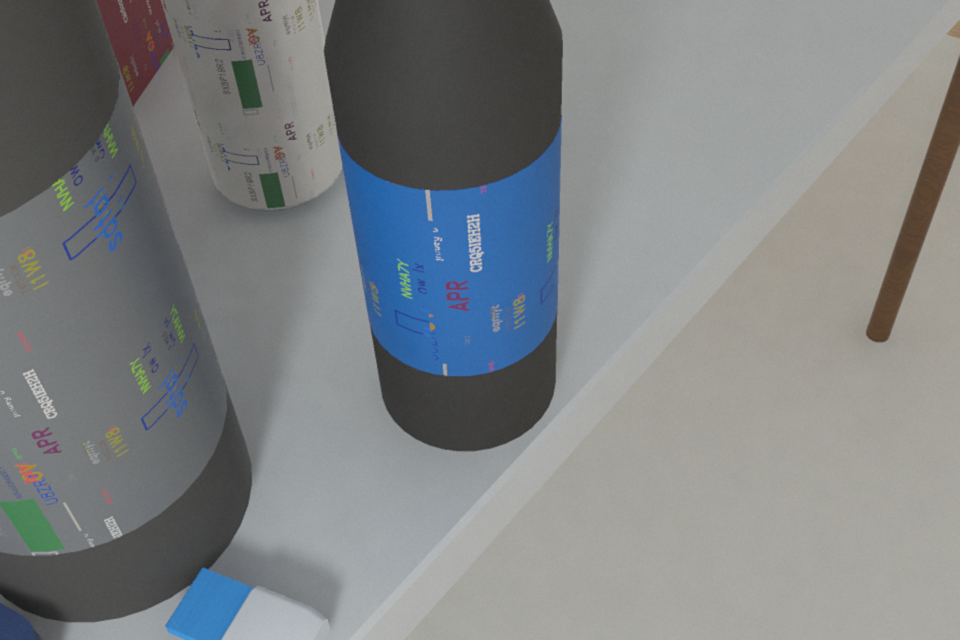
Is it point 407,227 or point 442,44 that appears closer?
point 442,44

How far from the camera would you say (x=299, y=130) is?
42.0 cm

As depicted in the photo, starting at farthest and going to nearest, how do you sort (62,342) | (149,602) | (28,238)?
(149,602) > (62,342) > (28,238)

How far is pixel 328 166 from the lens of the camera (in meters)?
0.443

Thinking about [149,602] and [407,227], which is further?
[149,602]

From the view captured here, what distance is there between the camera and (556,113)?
290mm

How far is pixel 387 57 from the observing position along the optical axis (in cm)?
26.2

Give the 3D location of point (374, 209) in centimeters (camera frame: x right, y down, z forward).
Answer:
(-2.8, -2.9, 29.9)

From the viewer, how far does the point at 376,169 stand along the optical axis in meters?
0.286

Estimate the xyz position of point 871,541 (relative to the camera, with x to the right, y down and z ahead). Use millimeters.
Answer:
(413, 234, 1203)

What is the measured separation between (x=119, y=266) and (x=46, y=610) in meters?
0.130

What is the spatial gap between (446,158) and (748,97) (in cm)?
24.7

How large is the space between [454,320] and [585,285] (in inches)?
4.19

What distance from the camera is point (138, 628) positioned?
334 mm

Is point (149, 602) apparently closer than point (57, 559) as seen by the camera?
No

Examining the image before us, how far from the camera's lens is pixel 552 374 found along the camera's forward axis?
0.373 metres

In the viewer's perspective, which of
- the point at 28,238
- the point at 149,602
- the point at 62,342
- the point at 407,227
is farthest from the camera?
the point at 149,602

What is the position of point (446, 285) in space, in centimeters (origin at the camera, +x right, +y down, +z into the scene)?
(-0.9, -0.9, 31.0)

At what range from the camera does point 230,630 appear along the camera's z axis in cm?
32.2

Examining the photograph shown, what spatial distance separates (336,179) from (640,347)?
5.60 inches

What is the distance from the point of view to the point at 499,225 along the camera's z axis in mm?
297

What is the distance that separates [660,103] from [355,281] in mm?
157

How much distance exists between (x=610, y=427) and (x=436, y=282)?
1023 mm
